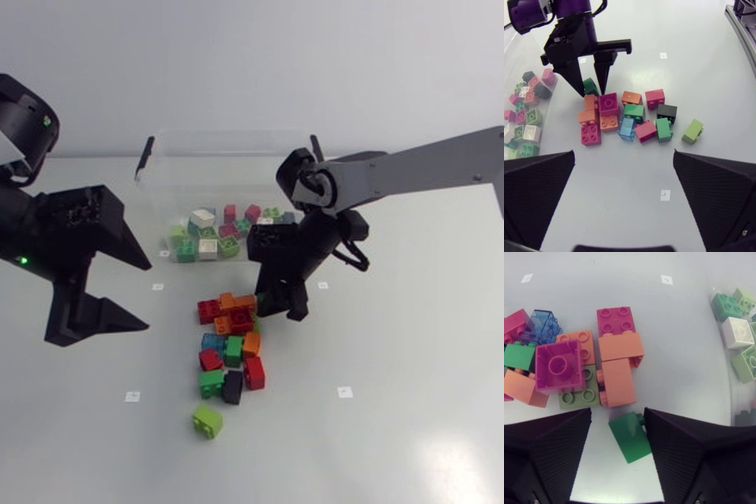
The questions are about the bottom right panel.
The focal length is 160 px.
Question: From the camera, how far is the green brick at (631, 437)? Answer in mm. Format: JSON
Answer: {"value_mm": 114}

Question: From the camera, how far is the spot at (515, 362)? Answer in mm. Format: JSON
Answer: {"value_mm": 100}

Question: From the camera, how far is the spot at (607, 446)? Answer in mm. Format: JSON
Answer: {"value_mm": 124}

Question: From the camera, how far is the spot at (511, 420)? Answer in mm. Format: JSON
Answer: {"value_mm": 117}

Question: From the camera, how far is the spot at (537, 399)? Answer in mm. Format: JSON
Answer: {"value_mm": 106}

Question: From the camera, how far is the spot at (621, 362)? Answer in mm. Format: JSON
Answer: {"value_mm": 110}

